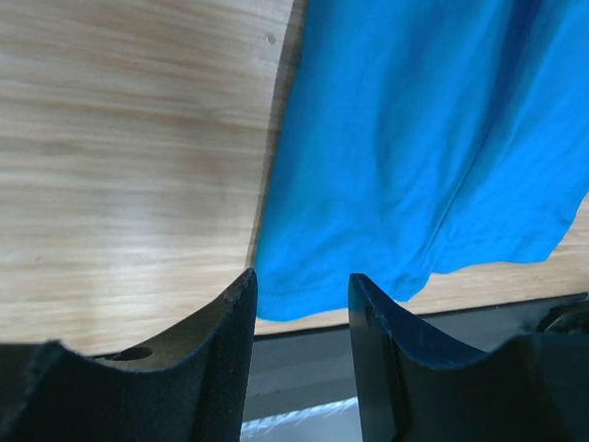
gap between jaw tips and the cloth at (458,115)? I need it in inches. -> 3
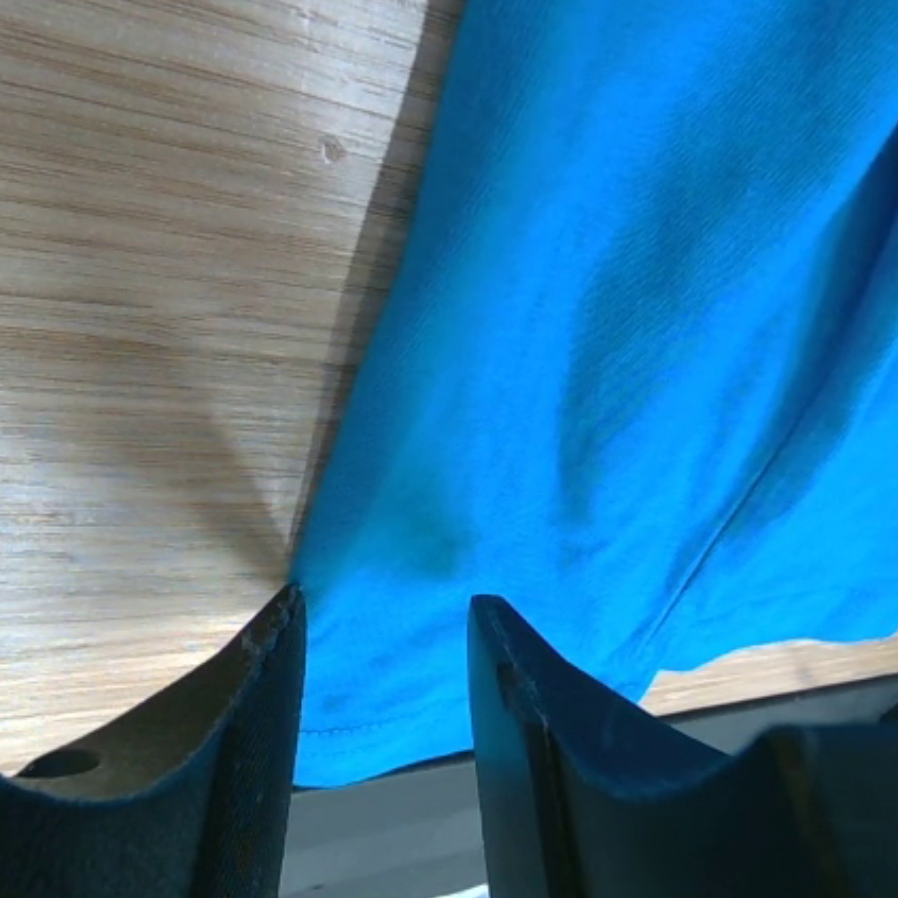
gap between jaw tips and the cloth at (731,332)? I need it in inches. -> 3
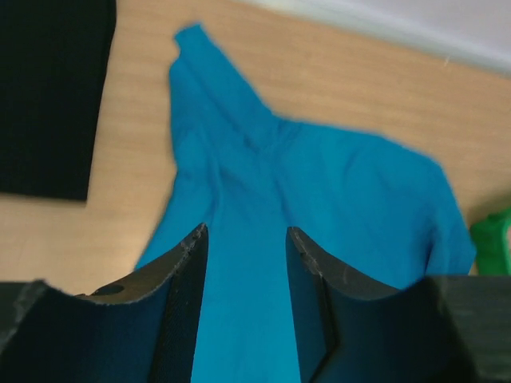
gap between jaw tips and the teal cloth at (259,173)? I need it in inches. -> 10
